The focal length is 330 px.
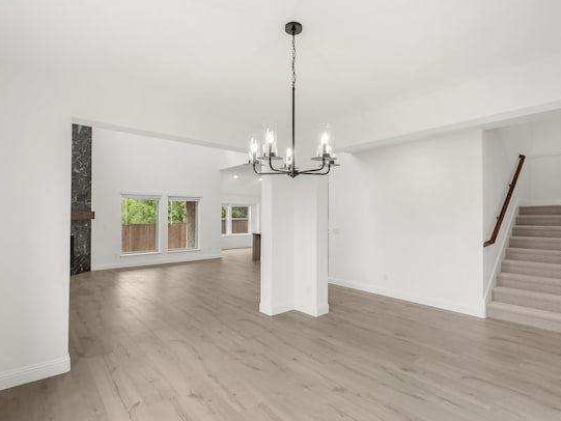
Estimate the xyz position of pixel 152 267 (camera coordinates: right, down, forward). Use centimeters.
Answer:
(-341, 152, 890)

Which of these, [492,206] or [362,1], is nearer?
[362,1]

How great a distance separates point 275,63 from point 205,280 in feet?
17.6

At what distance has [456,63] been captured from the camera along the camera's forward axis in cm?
256

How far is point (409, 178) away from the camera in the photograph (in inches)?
206

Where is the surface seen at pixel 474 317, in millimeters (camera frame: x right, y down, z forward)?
(2640, 1462, 4306)

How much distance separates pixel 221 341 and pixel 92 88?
113 inches

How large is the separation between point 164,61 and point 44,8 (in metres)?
0.80

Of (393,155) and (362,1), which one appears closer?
(362,1)

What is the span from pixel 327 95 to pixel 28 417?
11.8 ft

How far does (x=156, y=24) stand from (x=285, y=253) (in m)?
3.34

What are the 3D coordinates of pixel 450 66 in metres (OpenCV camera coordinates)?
(1.40, -1.18, 2.61)

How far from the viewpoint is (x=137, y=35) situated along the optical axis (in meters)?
2.25

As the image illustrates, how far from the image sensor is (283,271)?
475cm

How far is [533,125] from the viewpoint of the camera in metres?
6.49

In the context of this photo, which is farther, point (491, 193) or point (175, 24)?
point (491, 193)

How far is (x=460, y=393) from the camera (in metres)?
2.52

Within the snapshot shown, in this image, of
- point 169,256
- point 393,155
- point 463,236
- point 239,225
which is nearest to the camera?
point 463,236

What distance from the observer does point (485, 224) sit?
4.45 m

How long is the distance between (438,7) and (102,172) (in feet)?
28.5

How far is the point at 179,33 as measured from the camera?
2.22 metres

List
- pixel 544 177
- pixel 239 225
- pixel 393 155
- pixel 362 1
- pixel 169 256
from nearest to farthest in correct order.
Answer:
pixel 362 1 → pixel 393 155 → pixel 544 177 → pixel 169 256 → pixel 239 225

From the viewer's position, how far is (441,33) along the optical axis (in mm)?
2148
